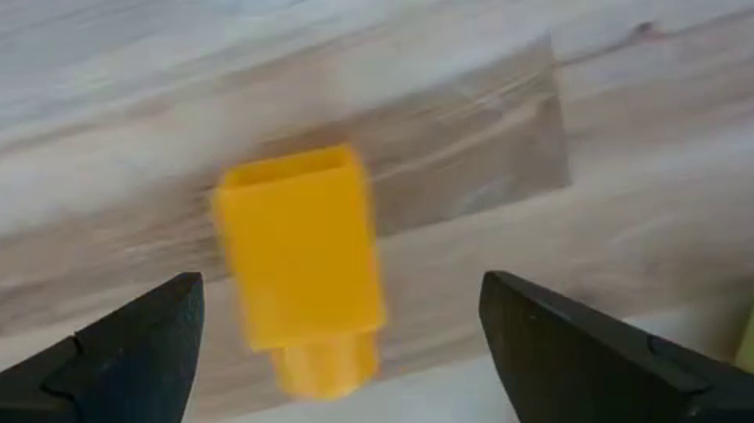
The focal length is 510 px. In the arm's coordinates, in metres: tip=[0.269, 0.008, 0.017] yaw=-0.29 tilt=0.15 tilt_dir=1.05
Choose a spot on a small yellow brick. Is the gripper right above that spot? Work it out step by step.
Small yellow brick: at (301, 274)
Where the gripper would land: (350, 294)
Gap right in the picture ~ -0.010 m
Gap up in the picture ~ 0.005 m
Picture right, in the arm's axes = (cos(yaw), sin(yaw)) = (cos(-0.29), sin(-0.29)) = (0.958, -0.286)
Picture up, in the arm's axes = (-sin(yaw), cos(yaw)) = (0.286, 0.958)
Move = gap right * picture right + gap up * picture up = -0.010 * (0.958, -0.286) + 0.005 * (0.286, 0.958) = (-0.008, 0.008) m
New position = tip + move = (0.269, 0.008) + (-0.008, 0.008) = (0.261, 0.016) m
Length of the move = sqrt((-0.008)**2 + 0.008**2) = 0.011 m
Lined up (within 0.02 m)? 0.011 < 0.02, so yes
